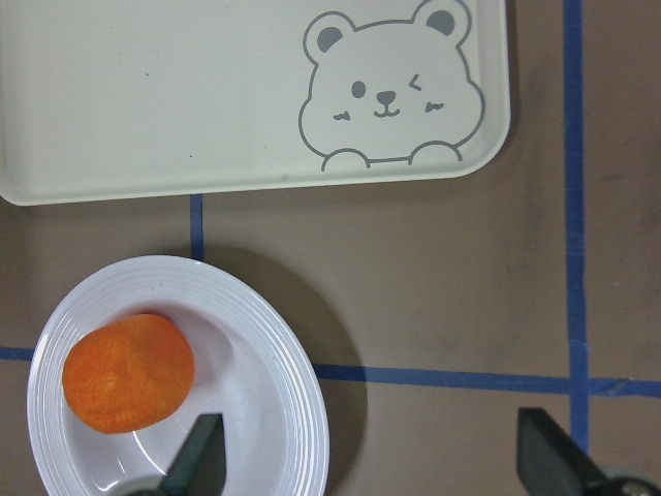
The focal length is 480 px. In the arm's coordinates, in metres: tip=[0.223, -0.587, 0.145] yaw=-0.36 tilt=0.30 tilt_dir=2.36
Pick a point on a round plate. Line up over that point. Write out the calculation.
Round plate: pixel (255, 377)
Going straight down, the gripper lands at: (415, 347)
Error right in the picture ≈ -0.102 m
Error up in the picture ≈ -0.020 m
Picture right, in the arm's axes = (cos(yaw), sin(yaw)) = (cos(-0.36), sin(-0.36)) = (0.936, -0.352)
Picture up, in the arm's axes = (-sin(yaw), cos(yaw)) = (0.352, 0.936)
Move = error right × picture right + error up × picture up = -0.102 × (0.936, -0.352) + (-0.020) × (0.352, 0.936) = (-0.103, 0.017) m
New position = tip + move = (0.223, -0.587) + (-0.103, 0.017) = (0.120, -0.570) m
Distance to move = √((-0.103)² + 0.017²) = 0.104 m
Already lined up (within 0.02 m)? 0.104 ≥ 0.02, so no
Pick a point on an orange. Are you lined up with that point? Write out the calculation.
Orange: pixel (129, 372)
Going straight down, the gripper lands at: (415, 347)
Error right in the picture ≈ -0.155 m
Error up in the picture ≈ -0.007 m
Picture right, in the arm's axes = (cos(yaw), sin(yaw)) = (cos(-0.36), sin(-0.36)) = (0.936, -0.352)
Picture up, in the arm's axes = (-sin(yaw), cos(yaw)) = (0.352, 0.936)
Move = error right × picture right + error up × picture up = -0.155 × (0.936, -0.352) + (-0.007) × (0.352, 0.936) = (-0.148, 0.048) m
New position = tip + move = (0.223, -0.587) + (-0.148, 0.048) = (0.075, -0.539) m
Distance to move = √((-0.148)² + 0.048²) = 0.156 m
Lined up (within 0.02 m)? 0.156 ≥ 0.02, so no
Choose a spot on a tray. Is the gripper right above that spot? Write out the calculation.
Tray: pixel (146, 97)
Going straight down, the gripper lands at: (415, 347)
Error right in the picture ≈ -0.182 m
Error up in the picture ≈ 0.172 m
Picture right, in the arm's axes = (cos(yaw), sin(yaw)) = (cos(-0.36), sin(-0.36)) = (0.936, -0.352)
Picture up, in the arm's axes = (-sin(yaw), cos(yaw)) = (0.352, 0.936)
Move = error right × picture right + error up × picture up = -0.182 × (0.936, -0.352) + 0.172 × (0.352, 0.936) = (-0.110, 0.225) m
New position = tip + move = (0.223, -0.587) + (-0.110, 0.225) = (0.113, -0.362) m
Distance to move = √((-0.110)² + 0.225²) = 0.250 m
Lined up (within 0.02 m)? 0.250 ≥ 0.02, so no
